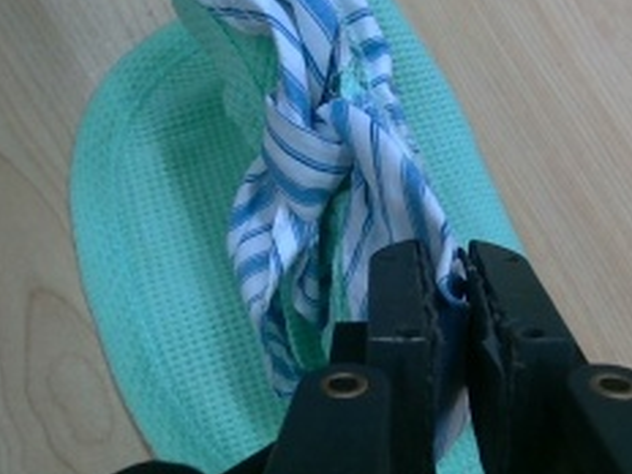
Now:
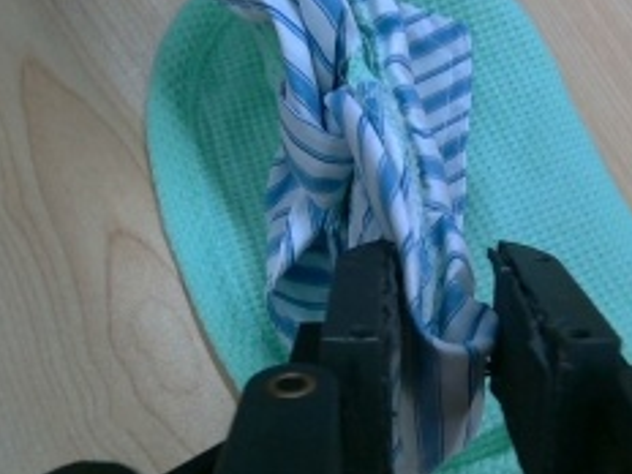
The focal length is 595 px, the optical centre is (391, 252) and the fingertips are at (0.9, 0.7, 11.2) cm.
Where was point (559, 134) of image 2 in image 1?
[473, 189]
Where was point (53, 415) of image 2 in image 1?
out of view
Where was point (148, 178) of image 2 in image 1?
[69, 237]
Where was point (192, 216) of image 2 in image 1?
[109, 273]
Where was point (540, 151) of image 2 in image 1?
[455, 203]
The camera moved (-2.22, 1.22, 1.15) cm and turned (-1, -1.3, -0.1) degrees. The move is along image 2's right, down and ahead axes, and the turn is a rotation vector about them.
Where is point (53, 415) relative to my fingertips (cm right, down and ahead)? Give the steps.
Match in image 1: out of view, so can't triangulate
Depth ~ 13.0 cm
Right of the camera = (x - centre x) * depth / focal length = (53 - 391) * 13.0 / 595 = -7.4 cm
Down from the camera = (y - centre y) * depth / focal length = (415 - 252) * 13.0 / 595 = 3.6 cm
From the fingertips = (right, down, depth) - fingertips = (-7.4, 3.6, 13.0) - (0.9, 0.7, 11.2) = (-8.3, 2.9, 1.8) cm
If I closed now, would that point be between the fingertips? no
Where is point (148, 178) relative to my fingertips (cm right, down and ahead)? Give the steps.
Match in image 1: (69, 237)
Lens distortion: small
Corrected for the turn = (69, 237) rotated by (1, 1.3, 0.1) degrees = (86, 226)
Disparity in x = 86 - 148 = -62 px
Pixels from centre = 86 - 391 = -305 px
Depth = (focal length * move right - pixels from centre * move ahead) / disparity = (595 * (-2.22) - (-305) * 1.15) / (-62) = (-1320.9 - (-350.75)) / (-62) = -970.15 / (-62) = 15.6 cm
Right of the camera = (x - centre x) * depth / focal length = (148 - 391) * 15.6 / 595 = -6.4 cm
Down from the camera = (y - centre y) * depth / focal length = (178 - 252) * 15.6 / 595 = -1.9 cm
From the fingertips = (right, down, depth) - fingertips = (-6.4, -1.9, 15.6) - (0.9, 0.7, 11.2) = (-7.3, -2.6, 4.4) cm
If I closed now, would that point be between the fingertips? no
